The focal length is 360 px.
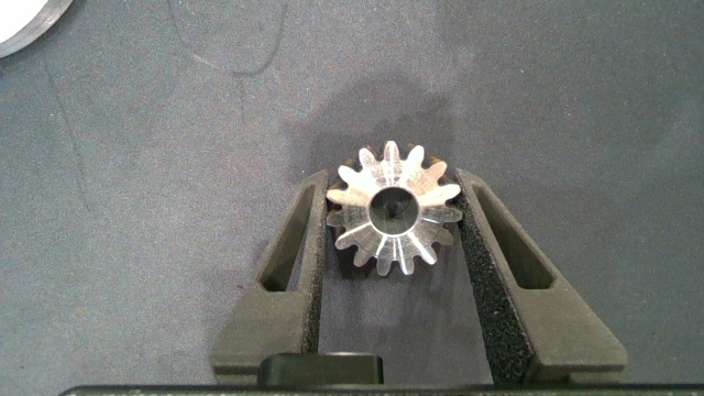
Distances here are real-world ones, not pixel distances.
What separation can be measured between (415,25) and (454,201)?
0.061m

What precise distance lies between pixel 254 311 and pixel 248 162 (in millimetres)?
75

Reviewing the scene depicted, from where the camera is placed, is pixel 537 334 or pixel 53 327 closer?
pixel 537 334

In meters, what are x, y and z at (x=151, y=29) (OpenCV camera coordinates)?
(-0.073, -0.060, 0.126)

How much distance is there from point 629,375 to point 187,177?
0.626 feet

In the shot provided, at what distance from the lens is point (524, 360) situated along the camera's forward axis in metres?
0.068

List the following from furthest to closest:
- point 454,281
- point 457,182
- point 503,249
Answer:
point 454,281 > point 457,182 > point 503,249

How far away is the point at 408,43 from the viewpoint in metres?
0.122

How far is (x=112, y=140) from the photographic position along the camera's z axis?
13.4cm

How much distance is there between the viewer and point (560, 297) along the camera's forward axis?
7.3 cm

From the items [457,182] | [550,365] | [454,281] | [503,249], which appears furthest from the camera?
[454,281]

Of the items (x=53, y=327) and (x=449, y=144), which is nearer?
(x=449, y=144)

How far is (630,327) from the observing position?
0.452 feet

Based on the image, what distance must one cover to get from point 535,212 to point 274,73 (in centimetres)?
10.7

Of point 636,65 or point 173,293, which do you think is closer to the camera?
point 636,65

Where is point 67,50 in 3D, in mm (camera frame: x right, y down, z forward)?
(-105, -54, 129)

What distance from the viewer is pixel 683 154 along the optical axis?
12.4cm

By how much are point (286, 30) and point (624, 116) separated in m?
0.121

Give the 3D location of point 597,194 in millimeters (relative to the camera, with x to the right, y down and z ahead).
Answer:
(87, -2, 128)

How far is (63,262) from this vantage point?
146 millimetres

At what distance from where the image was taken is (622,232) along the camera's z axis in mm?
131

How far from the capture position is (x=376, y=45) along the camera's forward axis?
12.3 centimetres

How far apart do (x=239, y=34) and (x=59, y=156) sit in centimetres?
8.5
